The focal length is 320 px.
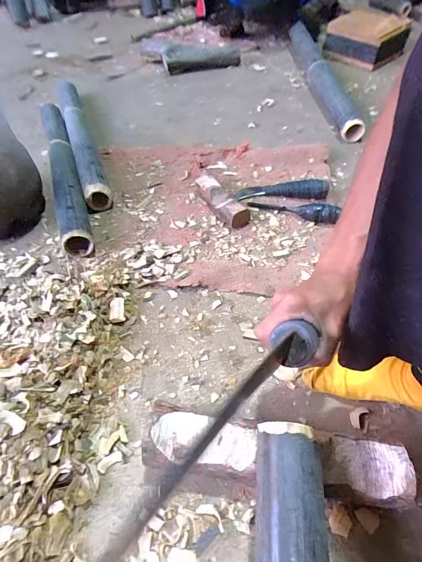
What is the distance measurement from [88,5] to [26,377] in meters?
2.212

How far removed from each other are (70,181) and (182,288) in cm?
35.4

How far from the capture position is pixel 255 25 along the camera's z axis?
1291 millimetres

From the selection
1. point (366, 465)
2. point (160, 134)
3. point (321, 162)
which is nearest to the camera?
point (366, 465)

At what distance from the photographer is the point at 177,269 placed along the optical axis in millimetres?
597

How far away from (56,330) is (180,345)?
0.189 metres

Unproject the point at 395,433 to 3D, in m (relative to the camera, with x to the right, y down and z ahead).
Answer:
(0.249, 0.206, 0.431)

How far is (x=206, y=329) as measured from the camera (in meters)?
0.534

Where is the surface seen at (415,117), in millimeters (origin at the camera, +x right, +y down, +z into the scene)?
(122, -97, 190)

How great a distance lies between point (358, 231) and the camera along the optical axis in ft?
1.076

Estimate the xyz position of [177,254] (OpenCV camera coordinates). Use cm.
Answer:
(-6.5, -5.2, 61.8)

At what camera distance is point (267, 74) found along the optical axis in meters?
1.080

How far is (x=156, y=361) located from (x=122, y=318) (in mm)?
94

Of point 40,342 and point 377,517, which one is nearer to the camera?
point 377,517

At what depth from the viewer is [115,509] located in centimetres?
38.7

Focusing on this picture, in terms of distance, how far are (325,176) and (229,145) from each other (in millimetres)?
264

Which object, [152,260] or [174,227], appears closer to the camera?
[152,260]

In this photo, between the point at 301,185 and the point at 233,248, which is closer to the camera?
the point at 233,248

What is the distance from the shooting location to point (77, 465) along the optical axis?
403mm

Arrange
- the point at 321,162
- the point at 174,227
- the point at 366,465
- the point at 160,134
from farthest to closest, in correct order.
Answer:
the point at 160,134, the point at 321,162, the point at 174,227, the point at 366,465

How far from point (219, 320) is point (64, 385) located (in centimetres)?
25.2

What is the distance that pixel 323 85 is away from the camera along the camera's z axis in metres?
0.926

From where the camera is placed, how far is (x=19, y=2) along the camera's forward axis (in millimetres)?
1681
